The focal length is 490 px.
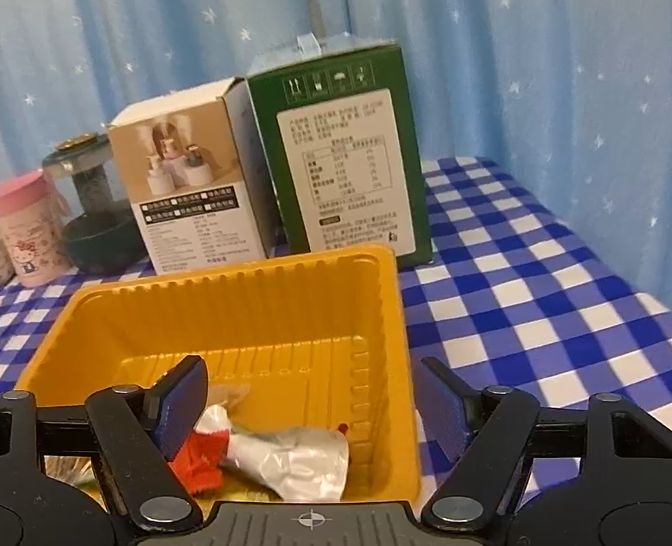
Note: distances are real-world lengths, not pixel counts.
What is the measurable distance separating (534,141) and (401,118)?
40.0 centimetres

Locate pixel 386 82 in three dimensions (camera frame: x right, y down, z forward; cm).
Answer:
(4.1, -15.2, 37.7)

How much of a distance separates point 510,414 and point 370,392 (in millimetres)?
255

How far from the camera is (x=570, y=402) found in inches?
11.57

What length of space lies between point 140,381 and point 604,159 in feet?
2.308

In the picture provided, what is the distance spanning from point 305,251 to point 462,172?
299 mm

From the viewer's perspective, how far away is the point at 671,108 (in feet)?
1.978

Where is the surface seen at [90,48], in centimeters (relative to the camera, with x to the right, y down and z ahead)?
(-41.9, -38.2, 71.6)

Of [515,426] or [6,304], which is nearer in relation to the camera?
[515,426]

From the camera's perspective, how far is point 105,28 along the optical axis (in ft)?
2.291

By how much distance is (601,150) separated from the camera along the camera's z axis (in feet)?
2.211

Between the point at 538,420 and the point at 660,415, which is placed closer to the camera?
the point at 538,420

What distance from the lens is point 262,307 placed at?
380 mm

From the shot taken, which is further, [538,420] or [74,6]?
[74,6]

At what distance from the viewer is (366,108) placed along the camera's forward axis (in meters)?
0.385

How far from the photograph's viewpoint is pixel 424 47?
61.5 cm

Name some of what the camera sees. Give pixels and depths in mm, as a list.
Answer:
- silvery wrapper (293,455): 266 mm

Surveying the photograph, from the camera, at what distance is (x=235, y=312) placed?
38.4cm
